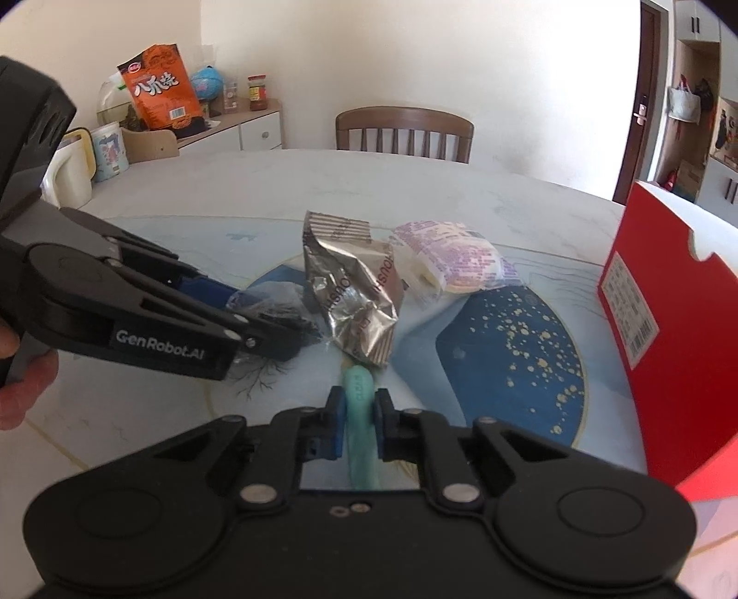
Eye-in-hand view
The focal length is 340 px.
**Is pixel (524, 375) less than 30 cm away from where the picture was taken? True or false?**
True.

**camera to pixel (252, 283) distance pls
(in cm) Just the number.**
25.9

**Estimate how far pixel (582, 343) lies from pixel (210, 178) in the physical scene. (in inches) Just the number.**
21.1

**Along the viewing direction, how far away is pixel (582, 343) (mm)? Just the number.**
210

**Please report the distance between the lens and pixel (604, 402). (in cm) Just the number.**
16.9

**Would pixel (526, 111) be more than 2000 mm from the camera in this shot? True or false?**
False.

